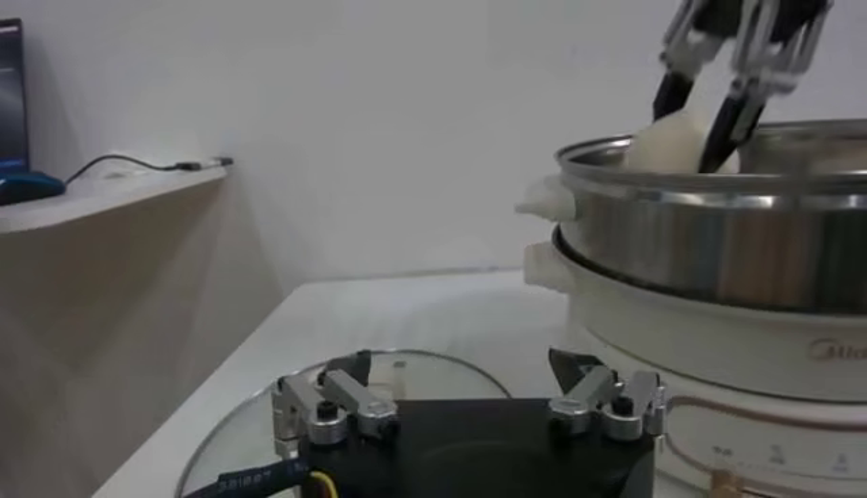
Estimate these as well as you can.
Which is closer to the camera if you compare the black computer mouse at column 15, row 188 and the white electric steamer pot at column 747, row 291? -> white electric steamer pot
